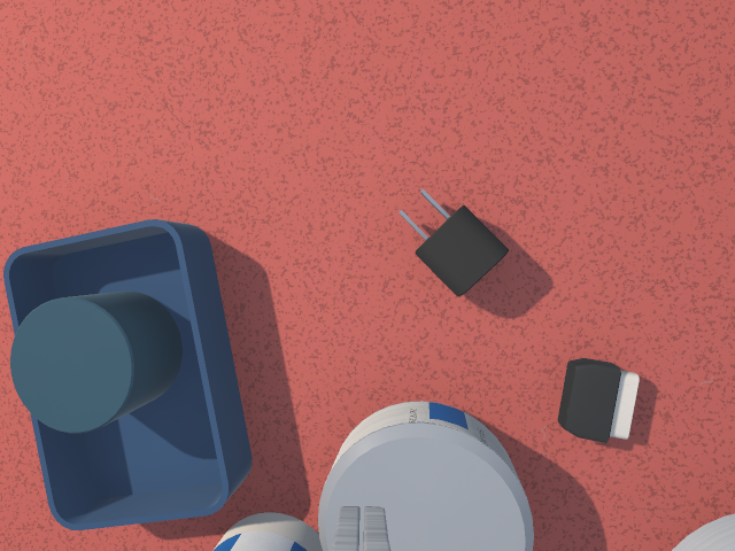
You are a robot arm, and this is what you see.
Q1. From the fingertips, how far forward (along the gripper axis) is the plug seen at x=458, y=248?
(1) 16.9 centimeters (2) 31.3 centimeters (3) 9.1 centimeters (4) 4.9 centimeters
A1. (3)

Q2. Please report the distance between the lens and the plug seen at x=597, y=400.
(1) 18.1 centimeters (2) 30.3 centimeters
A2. (1)

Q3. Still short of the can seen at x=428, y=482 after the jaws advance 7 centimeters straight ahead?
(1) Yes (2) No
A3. (2)

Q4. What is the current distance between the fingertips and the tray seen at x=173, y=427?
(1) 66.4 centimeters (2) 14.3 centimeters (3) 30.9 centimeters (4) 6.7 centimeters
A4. (2)

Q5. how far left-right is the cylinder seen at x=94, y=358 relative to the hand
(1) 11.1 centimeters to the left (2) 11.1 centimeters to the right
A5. (1)

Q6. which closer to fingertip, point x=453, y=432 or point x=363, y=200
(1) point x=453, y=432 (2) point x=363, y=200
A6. (1)

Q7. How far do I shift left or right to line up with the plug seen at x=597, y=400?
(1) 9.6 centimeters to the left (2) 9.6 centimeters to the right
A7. (2)

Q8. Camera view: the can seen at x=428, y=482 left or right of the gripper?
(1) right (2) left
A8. (1)

